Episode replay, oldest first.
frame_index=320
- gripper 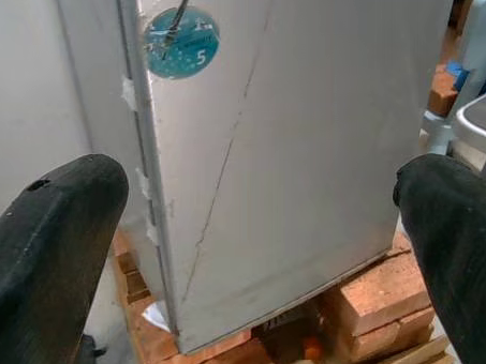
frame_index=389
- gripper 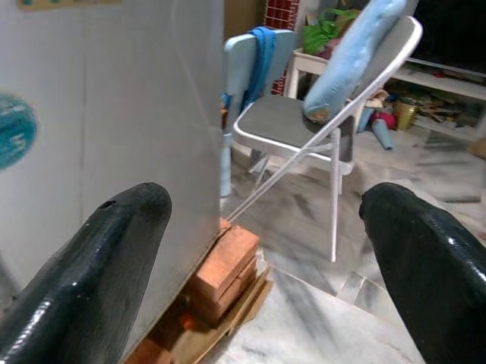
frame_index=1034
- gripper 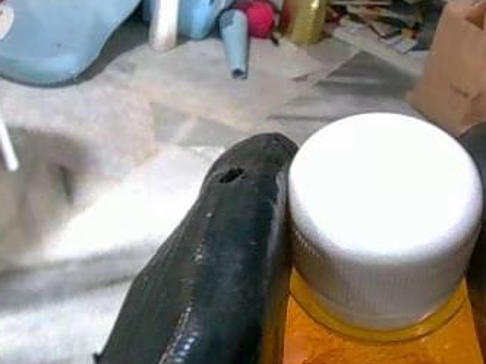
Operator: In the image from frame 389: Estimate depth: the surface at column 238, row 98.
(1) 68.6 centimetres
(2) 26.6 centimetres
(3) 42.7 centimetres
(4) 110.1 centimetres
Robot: (4) 110.1 centimetres
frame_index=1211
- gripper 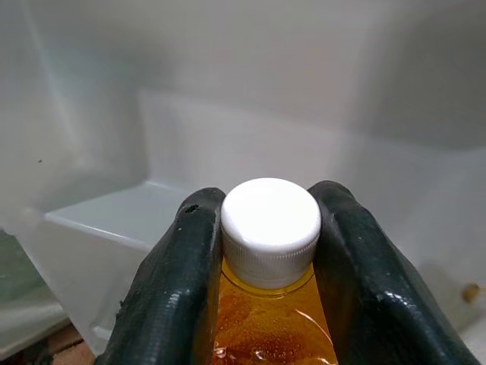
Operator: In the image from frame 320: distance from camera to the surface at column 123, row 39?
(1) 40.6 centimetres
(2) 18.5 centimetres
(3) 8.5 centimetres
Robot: (1) 40.6 centimetres
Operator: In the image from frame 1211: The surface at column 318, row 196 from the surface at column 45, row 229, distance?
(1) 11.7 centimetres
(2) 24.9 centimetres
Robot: (2) 24.9 centimetres
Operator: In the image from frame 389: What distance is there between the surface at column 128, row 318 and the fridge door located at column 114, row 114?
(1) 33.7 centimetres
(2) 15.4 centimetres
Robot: (1) 33.7 centimetres
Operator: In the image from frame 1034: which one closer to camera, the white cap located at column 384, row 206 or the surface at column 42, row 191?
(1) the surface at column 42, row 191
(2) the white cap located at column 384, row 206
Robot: (2) the white cap located at column 384, row 206
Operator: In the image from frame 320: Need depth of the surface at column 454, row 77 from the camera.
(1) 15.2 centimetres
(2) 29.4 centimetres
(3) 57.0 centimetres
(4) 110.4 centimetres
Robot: (4) 110.4 centimetres
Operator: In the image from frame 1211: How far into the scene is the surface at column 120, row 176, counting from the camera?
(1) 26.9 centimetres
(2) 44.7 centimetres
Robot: (1) 26.9 centimetres
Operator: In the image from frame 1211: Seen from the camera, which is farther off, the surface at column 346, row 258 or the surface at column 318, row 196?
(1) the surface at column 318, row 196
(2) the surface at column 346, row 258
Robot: (1) the surface at column 318, row 196
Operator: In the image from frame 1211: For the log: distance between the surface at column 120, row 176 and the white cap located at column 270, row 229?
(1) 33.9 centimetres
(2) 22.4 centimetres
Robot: (2) 22.4 centimetres
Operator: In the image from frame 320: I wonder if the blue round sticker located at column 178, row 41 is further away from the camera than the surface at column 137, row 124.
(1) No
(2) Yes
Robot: (1) No
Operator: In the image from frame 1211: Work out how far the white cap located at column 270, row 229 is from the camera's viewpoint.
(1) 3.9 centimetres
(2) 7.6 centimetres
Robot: (2) 7.6 centimetres
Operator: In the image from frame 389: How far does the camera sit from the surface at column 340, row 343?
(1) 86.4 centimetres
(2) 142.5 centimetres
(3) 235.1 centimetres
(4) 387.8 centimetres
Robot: (1) 86.4 centimetres
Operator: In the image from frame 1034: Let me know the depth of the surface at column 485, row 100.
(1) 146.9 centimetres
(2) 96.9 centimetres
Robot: (1) 146.9 centimetres
